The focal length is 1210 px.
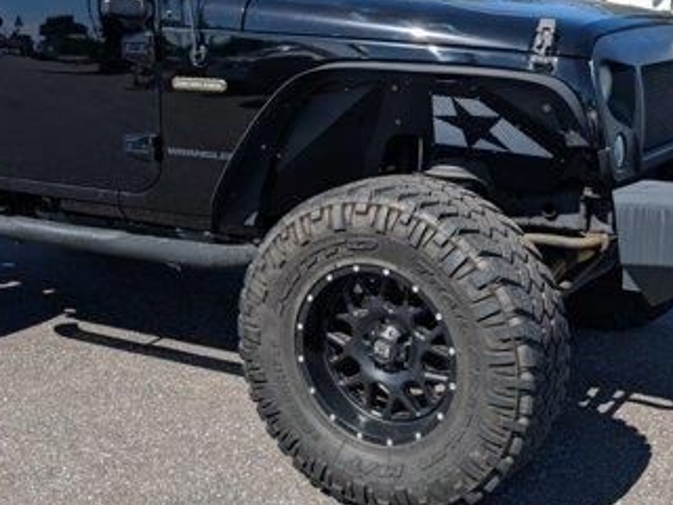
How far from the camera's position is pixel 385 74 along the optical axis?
3.67m

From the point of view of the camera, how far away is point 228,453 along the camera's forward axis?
13.0 feet

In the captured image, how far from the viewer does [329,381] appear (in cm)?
369

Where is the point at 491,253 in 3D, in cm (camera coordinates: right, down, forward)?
(43, 0, 337)

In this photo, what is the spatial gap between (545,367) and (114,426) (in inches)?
62.6

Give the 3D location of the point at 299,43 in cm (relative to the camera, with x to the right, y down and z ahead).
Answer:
(-12, -66, 377)

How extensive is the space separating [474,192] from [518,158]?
22cm

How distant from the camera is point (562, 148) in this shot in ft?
12.4

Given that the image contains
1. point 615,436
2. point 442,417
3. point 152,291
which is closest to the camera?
point 442,417

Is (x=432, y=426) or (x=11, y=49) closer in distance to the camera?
(x=432, y=426)

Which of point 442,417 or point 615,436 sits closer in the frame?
point 442,417

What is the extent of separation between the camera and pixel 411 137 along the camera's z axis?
4.12 m

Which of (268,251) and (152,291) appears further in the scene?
(152,291)

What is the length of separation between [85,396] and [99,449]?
1.67 feet

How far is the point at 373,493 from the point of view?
349 centimetres

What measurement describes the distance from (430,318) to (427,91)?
2.45 ft

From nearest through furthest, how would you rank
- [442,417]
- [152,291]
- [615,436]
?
[442,417]
[615,436]
[152,291]

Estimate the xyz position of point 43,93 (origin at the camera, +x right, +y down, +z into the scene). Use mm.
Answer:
(-1073, -579, 4335)

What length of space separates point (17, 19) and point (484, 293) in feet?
6.89

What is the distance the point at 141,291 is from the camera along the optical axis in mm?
5918

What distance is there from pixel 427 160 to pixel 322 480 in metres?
1.20

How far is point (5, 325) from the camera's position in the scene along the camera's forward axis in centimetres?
532

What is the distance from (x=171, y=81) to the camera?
4.03 meters
